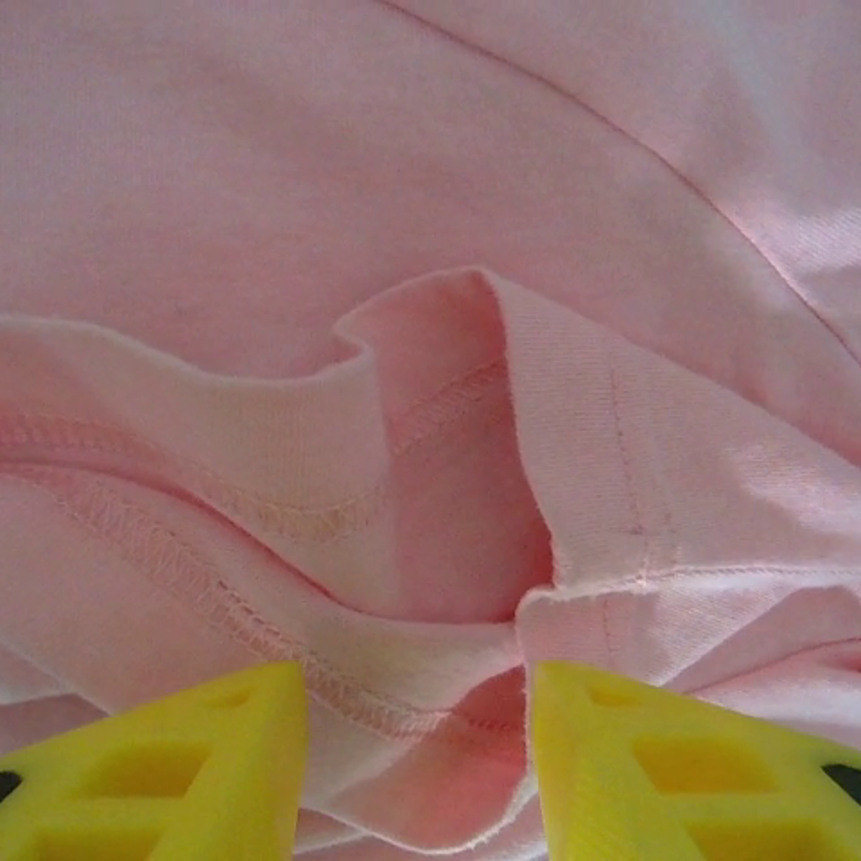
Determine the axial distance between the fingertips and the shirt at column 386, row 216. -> Close to 1.8 inches.
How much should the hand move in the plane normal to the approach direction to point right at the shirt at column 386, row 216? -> Go 0.2 inches left and 2.2 inches up.
